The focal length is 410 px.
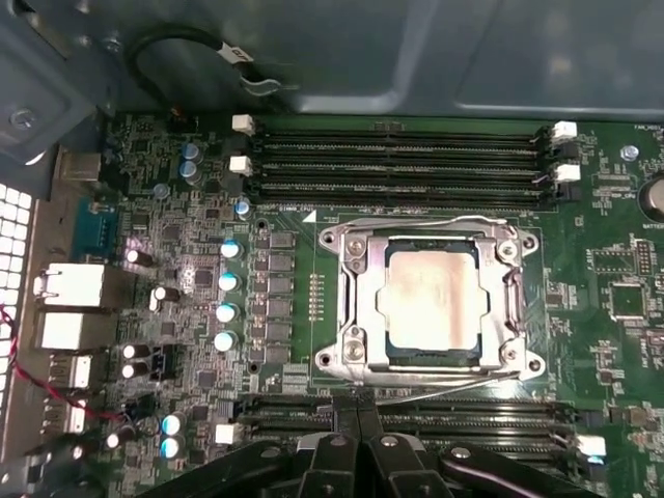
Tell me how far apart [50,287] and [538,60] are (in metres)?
0.214

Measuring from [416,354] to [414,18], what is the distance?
133 millimetres

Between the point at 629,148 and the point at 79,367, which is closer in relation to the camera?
the point at 79,367

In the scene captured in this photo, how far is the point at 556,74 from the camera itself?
0.170 m

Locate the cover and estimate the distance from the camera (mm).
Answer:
[433,250], 188 mm

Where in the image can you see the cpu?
[431,303]

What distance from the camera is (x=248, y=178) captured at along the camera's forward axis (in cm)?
18.8

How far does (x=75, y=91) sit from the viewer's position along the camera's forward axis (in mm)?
144

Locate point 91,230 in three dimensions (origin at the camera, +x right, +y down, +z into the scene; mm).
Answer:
(-109, -10, 187)

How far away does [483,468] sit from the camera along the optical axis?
10.1 cm

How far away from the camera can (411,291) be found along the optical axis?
0.182 meters

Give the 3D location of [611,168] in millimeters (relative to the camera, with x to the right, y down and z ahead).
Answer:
(138, -41, 199)

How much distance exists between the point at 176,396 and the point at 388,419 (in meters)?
0.094

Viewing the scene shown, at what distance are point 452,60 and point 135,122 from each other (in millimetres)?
153

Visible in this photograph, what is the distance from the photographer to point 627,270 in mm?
191

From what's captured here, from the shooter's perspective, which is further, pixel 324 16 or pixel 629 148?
pixel 629 148

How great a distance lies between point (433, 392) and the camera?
181mm

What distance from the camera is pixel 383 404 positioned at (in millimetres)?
177

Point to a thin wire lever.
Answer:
[472, 217]
